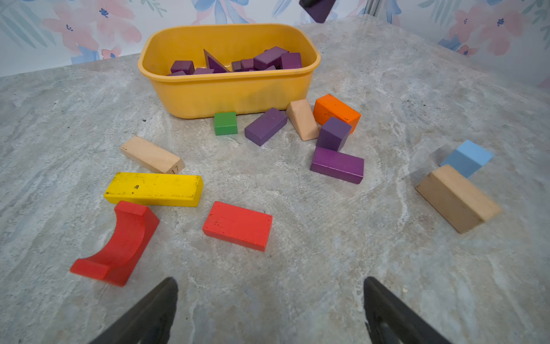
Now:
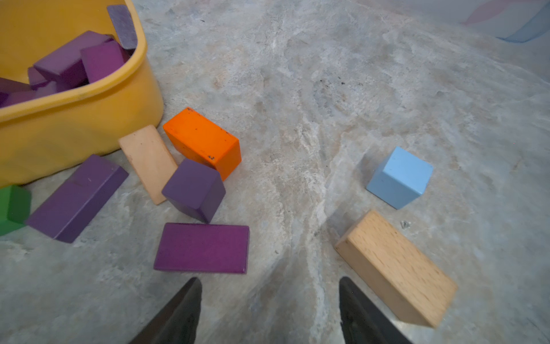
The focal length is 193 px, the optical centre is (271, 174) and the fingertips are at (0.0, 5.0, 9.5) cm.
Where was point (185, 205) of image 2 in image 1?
[334, 136]
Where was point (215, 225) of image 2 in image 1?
[344, 154]
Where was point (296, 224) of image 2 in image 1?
[389, 171]
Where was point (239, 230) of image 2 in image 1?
[359, 159]
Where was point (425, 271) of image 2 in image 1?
[481, 197]
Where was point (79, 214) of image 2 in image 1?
[269, 132]
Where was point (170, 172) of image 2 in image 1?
[313, 125]
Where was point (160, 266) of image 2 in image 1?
[316, 162]
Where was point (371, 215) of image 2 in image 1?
[447, 165]
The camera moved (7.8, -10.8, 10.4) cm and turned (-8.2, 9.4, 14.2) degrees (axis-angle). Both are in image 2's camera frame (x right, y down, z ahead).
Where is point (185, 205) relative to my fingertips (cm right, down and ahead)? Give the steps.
Match in image 1: (334, 136)
Lens distortion: small
Without the rotation = (334, 136) rotated by (8.2, -9.4, -14.2) degrees = (288, 98)
Disparity in y = 98 - 205 = -107 px
Pixels from centre = 98 - 174 = -76 px
Depth = (focal length * move down - pixels from centre * move ahead) / disparity = (193 * (-10.8) - (-76) * 10.4) / (-107) = (-2084.4 - (-790.4)) / (-107) = -1294 / (-107) = 12.1 cm
Right of the camera = (x - centre x) * depth / focal length = (185 - 271) * 12.1 / 193 = -5.4 cm
Down from the camera = (y - centre y) * depth / focal length = (205 - 174) * 12.1 / 193 = 1.9 cm
From the fingertips = (right, down, depth) - fingertips = (-5.4, 1.9, 12.1) - (0.0, 5.0, 9.5) = (-5.4, -3.1, 2.6) cm
Between the fingers? no
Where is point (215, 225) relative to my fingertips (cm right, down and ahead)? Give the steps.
Match in image 1: (344, 154)
Lens distortion: small
Without the rotation = (344, 154) rotated by (8.2, -9.4, -14.2) degrees = (301, 114)
Disparity in y = 114 - 225 = -111 px
Pixels from centre = 114 - 174 = -60 px
Depth = (focal length * move down - pixels from centre * move ahead) / disparity = (193 * (-10.8) - (-60) * 10.4) / (-111) = (-2084.4 - (-624)) / (-111) = -1460.4 / (-111) = 13.2 cm
Right of the camera ~ -3.8 cm
Down from the camera ~ 3.3 cm
From the fingertips = (right, down, depth) - fingertips = (-3.8, 3.3, 13.2) - (0.0, 5.0, 9.5) = (-3.8, -1.7, 3.7) cm
Between the fingers? no
